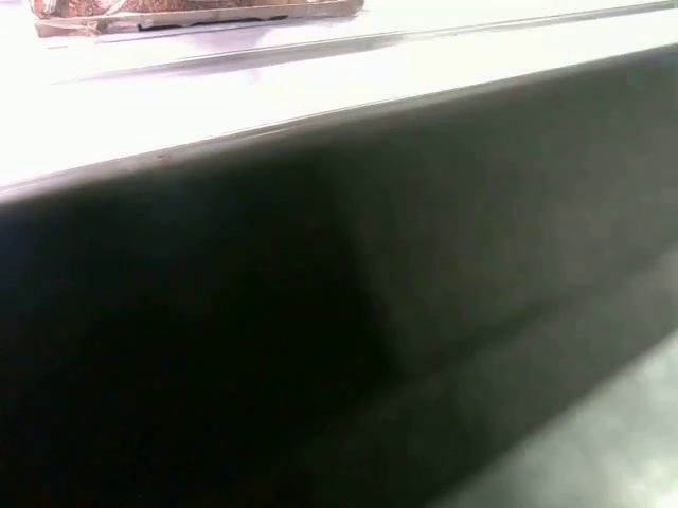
Query: How far would I have to move to get from the surface at [558, 483] to the surface at [444, 72] in a straight line?
Result: About 23.3 cm.
Query: Let me know the depth of the surface at [228, 103].
Result: About 20.8 cm.
Query: Between the surface at [558, 483] and the surface at [444, 72], which is at greater depth?
Result: The surface at [444, 72].
Query: The surface at [450, 488] — depth?
Result: About 17.4 cm.
